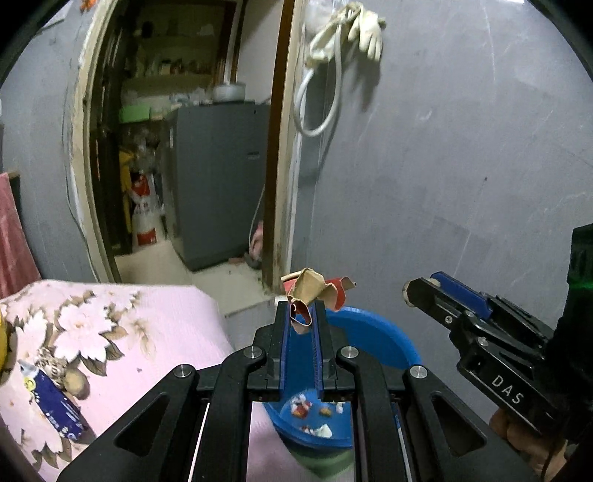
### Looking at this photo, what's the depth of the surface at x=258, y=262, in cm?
121.2 cm

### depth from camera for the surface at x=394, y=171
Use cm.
59.0 cm

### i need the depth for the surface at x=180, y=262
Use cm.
120.9 cm

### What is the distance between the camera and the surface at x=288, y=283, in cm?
14.2 cm

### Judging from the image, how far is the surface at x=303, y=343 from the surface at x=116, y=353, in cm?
33.5 cm

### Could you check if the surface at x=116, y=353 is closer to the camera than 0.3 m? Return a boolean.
true

